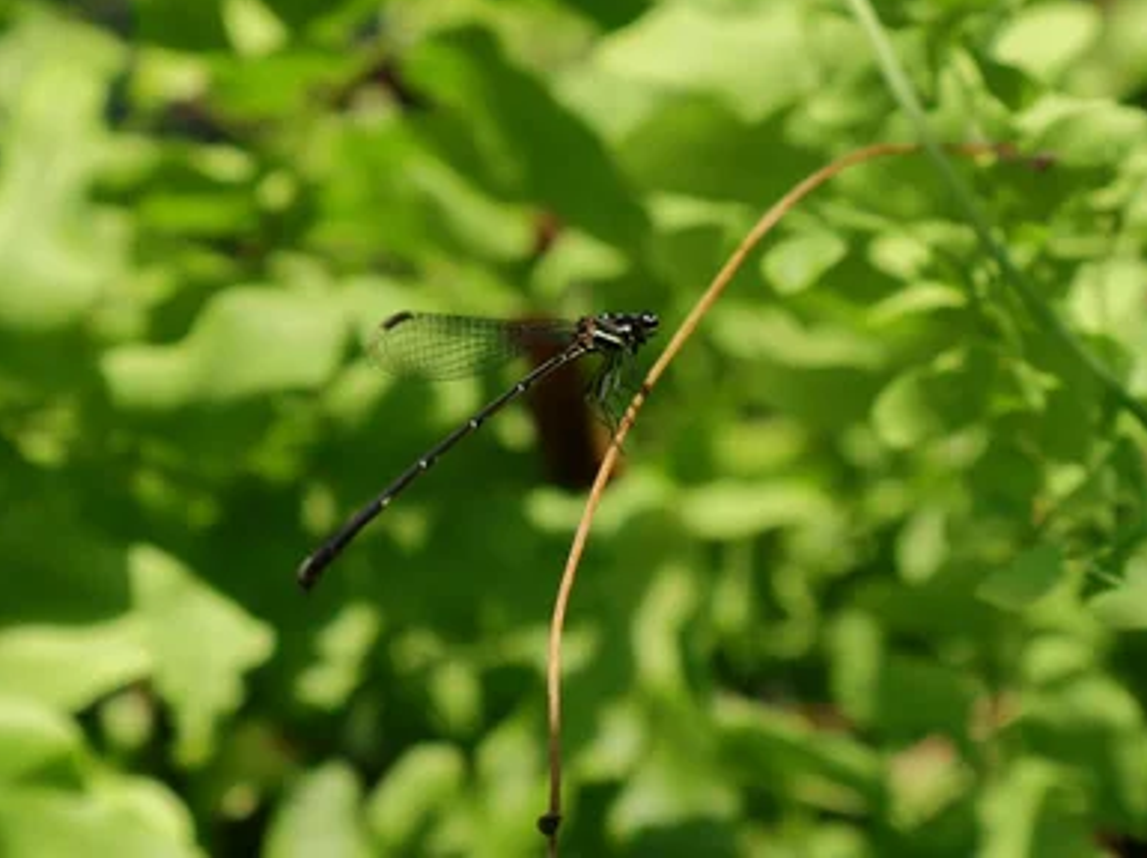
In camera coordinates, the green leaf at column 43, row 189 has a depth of 31.3 cm.
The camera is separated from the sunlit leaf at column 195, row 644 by 31.0 cm.
